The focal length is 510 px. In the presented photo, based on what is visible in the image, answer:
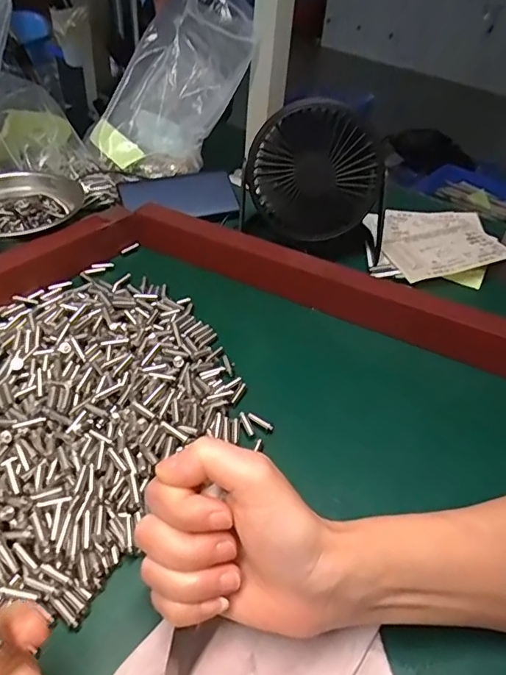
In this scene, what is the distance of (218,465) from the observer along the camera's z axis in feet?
0.73

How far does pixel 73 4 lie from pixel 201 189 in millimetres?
334

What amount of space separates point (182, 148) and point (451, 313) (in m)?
0.38

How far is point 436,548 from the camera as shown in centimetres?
23.8

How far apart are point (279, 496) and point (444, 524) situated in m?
0.09

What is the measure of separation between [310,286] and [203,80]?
0.988ft

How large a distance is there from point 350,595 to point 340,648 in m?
0.05

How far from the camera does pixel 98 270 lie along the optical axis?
1.626 feet

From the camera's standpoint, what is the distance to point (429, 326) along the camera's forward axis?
16.28 inches

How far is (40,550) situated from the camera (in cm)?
27.8

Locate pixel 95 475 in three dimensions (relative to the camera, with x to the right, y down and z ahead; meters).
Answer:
(-0.097, 0.085, 0.316)

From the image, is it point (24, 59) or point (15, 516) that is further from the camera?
point (24, 59)

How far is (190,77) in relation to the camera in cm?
59.3

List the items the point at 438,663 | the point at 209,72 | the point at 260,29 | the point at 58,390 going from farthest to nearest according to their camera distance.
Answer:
the point at 209,72 → the point at 260,29 → the point at 58,390 → the point at 438,663

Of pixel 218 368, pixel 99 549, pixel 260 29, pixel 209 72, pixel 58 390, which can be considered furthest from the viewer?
pixel 209 72

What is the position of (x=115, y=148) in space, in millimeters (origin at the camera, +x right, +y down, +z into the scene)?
(-155, -213, 580)

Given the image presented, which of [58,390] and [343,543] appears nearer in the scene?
[343,543]

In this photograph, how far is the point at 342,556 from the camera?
0.22m

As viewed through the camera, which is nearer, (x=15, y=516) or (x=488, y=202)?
(x=15, y=516)

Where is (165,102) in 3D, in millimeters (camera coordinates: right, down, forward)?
(-106, -284, 619)

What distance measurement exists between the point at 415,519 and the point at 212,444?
10.5cm

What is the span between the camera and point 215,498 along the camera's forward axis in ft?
0.77

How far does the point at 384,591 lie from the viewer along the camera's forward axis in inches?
9.11
